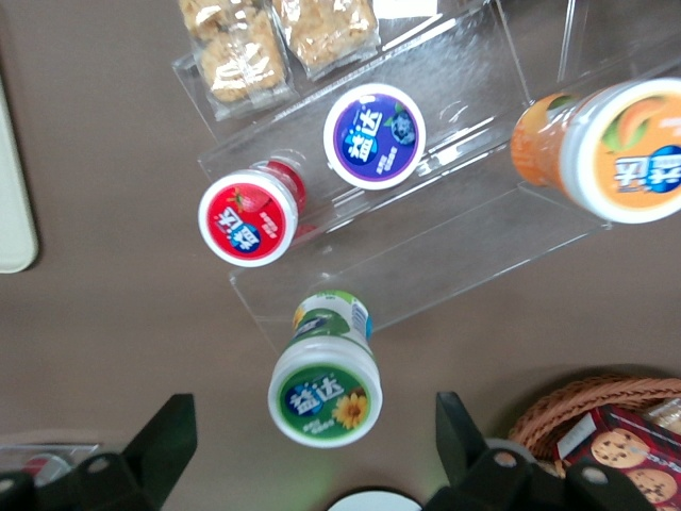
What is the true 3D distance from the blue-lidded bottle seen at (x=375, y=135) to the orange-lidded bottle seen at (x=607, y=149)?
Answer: roughly 10.6 cm
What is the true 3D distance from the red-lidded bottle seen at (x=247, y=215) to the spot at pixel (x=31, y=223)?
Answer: roughly 31.6 cm
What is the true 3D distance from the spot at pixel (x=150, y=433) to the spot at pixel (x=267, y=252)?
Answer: roughly 13.7 cm
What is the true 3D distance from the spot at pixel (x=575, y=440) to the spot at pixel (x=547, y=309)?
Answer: roughly 13.1 cm
